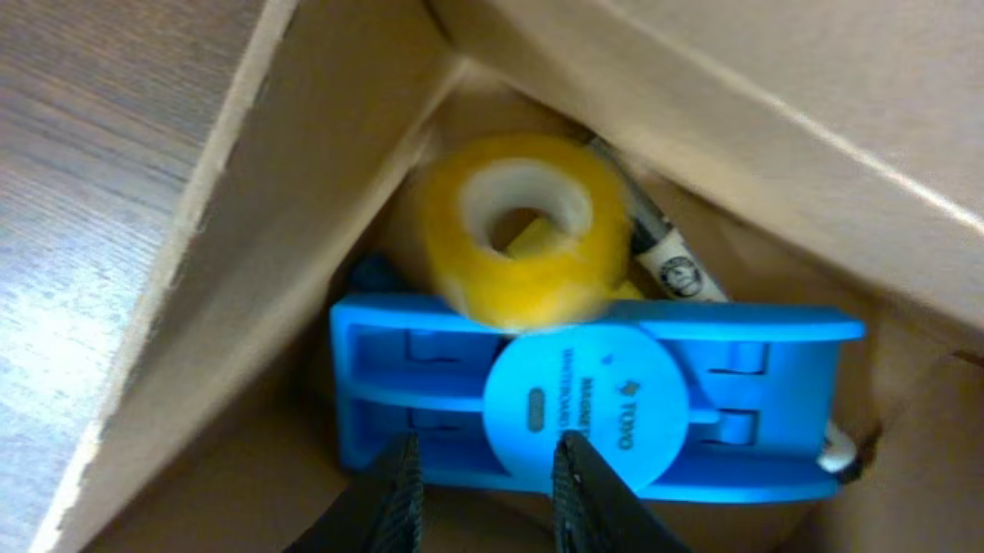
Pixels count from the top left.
- Tap the yellow tape roll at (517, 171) on its side nearest the blue block at (688, 383). Does it scoot right or left as the camera sees it?
= left
- Moving your eyes downward from the top of the picture, which do you hit first: the yellow tape roll or the blue block at (688, 383)?
= the yellow tape roll
- Suppose the yellow tape roll slid a tiny bit right within the picture. Would its on-screen distance from the blue block at (688, 383) grow?
= no
- To crop the blue block at (688, 383) out of the photo while keeping the yellow tape roll, which edge should you trim from: bottom or top?
= bottom
